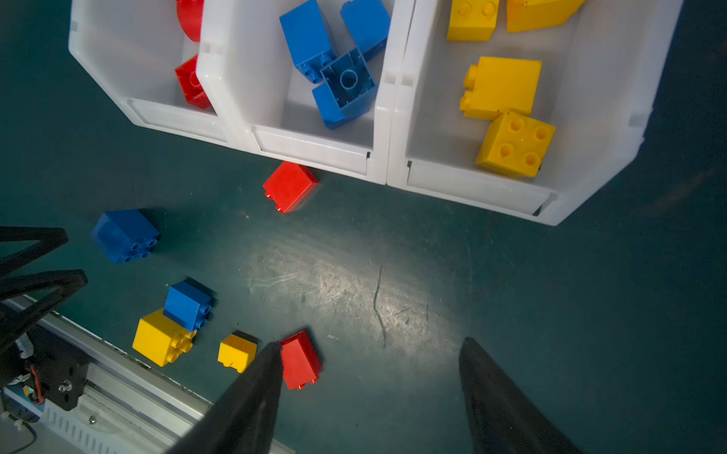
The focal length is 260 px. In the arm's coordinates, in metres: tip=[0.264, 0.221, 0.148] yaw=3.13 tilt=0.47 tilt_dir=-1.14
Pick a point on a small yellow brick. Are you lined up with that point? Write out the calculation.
Small yellow brick: at (238, 350)
Going straight down, the gripper lands at: (393, 264)
Offset right in the image ≈ -0.150 m
Offset up in the image ≈ -0.083 m
Image right, in the arm's axes = (cos(yaw), sin(yaw)) = (cos(3.13), sin(3.13)) = (-1.000, 0.012)
Image up, in the arm's axes = (-sin(yaw), cos(yaw)) = (-0.012, -1.000)
Move = offset right * image right + offset up * image up = -0.150 * (-1.000, 0.012) + (-0.083) * (-0.012, -1.000) = (0.151, 0.081) m
Goal = tip + move = (0.264, 0.221) + (0.151, 0.081) = (0.415, 0.302) m
Length of the move = sqrt(0.151^2 + 0.081^2) = 0.171 m
Lined up (within 0.02 m)? 0.171 >= 0.02, so no
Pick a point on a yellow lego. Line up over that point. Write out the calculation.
Yellow lego: at (163, 339)
Going straight down, the gripper lands at: (393, 264)
Offset right in the image ≈ -0.220 m
Offset up in the image ≈ -0.071 m
Image right, in the arm's axes = (cos(yaw), sin(yaw)) = (cos(3.13), sin(3.13)) = (-1.000, 0.012)
Image up, in the arm's axes = (-sin(yaw), cos(yaw)) = (-0.012, -1.000)
Move = offset right * image right + offset up * image up = -0.220 * (-1.000, 0.012) + (-0.071) * (-0.012, -1.000) = (0.221, 0.068) m
Goal = tip + move = (0.264, 0.221) + (0.221, 0.068) = (0.485, 0.289) m
Length of the move = sqrt(0.221^2 + 0.068^2) = 0.231 m
Lined up to begin with (within 0.02 m)? 0.231 >= 0.02, so no
